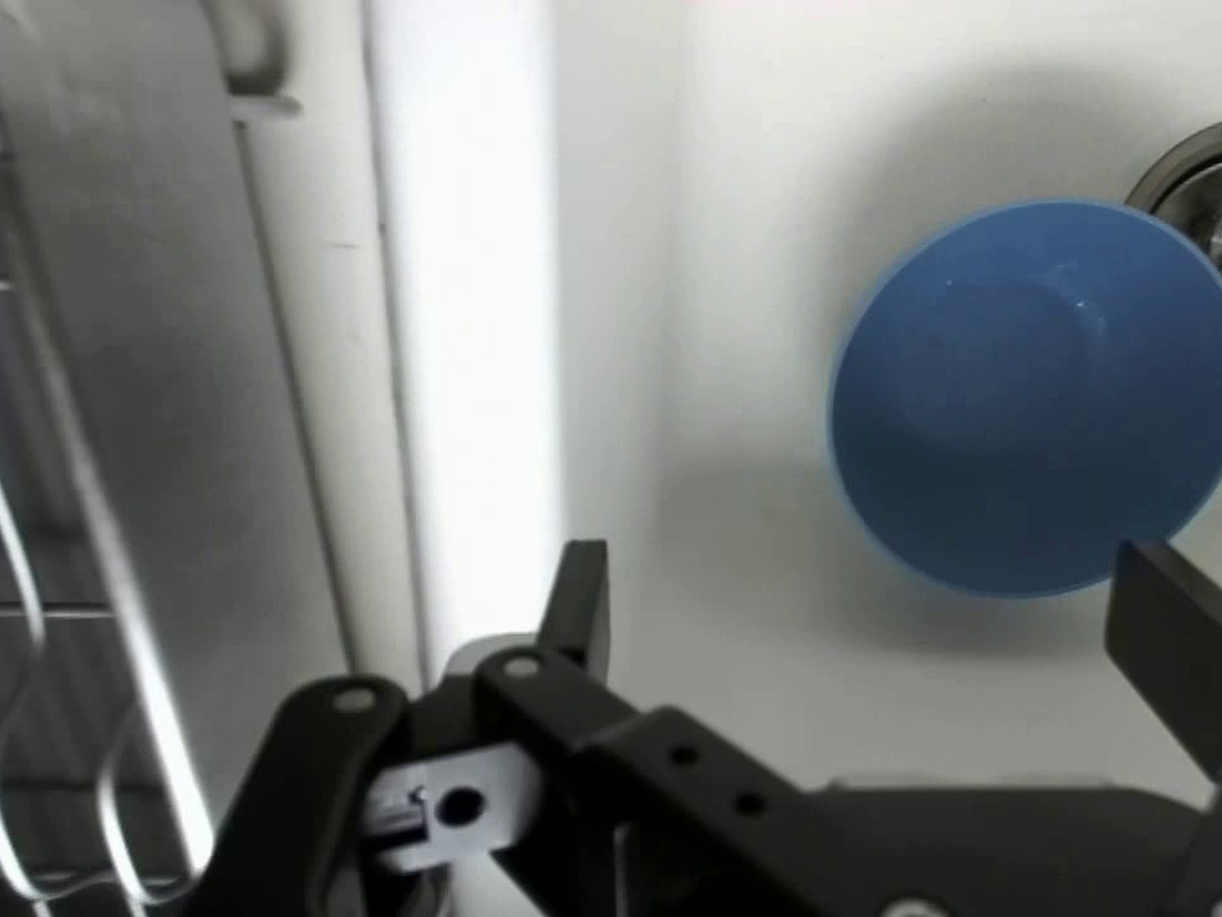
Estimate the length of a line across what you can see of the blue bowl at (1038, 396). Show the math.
Real size ≈ 16.7 cm
Opposite edges: (858, 515), (1219, 276)
Size in the image = √((1219 - 858)² + (515 - 276)²) = 433 px
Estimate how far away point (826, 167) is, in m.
0.406
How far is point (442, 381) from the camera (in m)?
0.261
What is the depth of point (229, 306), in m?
0.209
